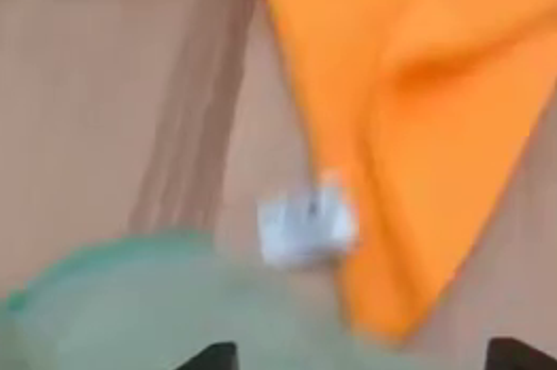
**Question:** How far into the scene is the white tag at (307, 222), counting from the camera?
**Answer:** 21.1 centimetres

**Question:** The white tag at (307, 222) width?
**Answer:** 2.9 centimetres

